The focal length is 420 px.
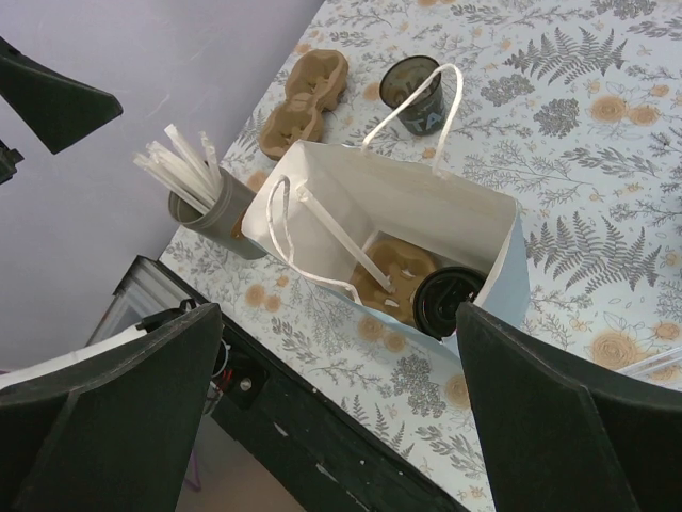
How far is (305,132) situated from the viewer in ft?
2.240

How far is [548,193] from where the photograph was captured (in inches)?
21.35

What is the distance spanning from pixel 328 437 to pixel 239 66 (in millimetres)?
705

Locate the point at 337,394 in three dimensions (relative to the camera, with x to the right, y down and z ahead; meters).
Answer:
(-0.006, 0.185, 0.580)

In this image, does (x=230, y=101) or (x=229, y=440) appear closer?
(x=229, y=440)

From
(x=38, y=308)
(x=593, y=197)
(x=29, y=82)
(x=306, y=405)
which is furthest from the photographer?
(x=38, y=308)

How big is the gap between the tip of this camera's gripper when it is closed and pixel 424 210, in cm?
28.4

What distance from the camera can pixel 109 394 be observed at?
79 millimetres

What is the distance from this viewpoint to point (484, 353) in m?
0.121

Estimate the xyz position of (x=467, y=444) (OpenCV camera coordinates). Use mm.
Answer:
(148, 216, 490)

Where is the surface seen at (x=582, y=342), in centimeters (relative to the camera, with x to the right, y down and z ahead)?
(27.4, 9.3, 47.2)

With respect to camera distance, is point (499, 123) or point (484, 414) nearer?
point (484, 414)

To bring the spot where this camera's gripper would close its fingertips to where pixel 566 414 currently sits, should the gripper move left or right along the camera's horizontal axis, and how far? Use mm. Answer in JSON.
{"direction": "right", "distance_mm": 43}

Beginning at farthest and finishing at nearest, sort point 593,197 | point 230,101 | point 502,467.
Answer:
point 230,101, point 593,197, point 502,467

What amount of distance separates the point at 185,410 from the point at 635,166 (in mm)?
582

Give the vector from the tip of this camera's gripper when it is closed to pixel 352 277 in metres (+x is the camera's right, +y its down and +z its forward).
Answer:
(0.017, 0.005, 0.442)

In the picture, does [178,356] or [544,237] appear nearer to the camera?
[178,356]

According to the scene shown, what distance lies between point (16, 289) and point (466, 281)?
2.387 feet

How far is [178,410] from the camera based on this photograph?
0.111m

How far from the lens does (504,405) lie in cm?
10.6

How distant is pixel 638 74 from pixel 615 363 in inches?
14.84

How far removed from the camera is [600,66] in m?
0.566

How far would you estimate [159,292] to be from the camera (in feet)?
2.638

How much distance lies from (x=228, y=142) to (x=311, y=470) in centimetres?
65.5

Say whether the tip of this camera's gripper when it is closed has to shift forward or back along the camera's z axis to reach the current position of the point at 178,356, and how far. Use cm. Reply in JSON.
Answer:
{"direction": "back", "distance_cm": 3.7}

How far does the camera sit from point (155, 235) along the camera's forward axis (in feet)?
2.781

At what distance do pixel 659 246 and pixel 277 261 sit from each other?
520mm
